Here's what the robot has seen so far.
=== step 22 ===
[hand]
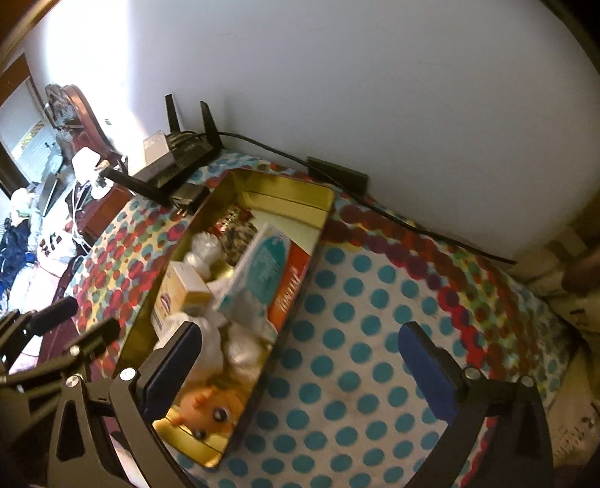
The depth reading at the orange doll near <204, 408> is 14.0 cm.
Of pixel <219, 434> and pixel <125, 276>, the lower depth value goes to pixel <219, 434>.
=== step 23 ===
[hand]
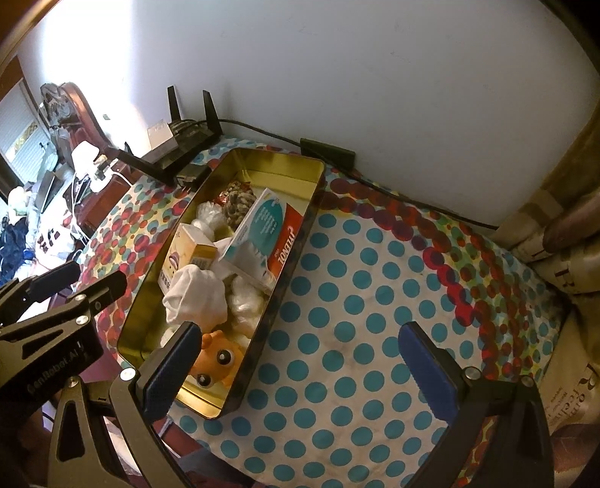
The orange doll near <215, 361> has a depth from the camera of 17.0 cm.
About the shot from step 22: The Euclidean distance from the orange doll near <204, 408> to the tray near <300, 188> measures 26.6 cm.
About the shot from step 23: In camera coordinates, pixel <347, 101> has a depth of 27.9 cm.
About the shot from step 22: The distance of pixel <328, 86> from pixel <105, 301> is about 44.1 cm.
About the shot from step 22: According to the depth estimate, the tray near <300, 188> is 29.4 cm from the camera.
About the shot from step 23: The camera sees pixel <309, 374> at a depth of 22.1 cm.
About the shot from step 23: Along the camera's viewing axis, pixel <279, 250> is 25.1 cm out.
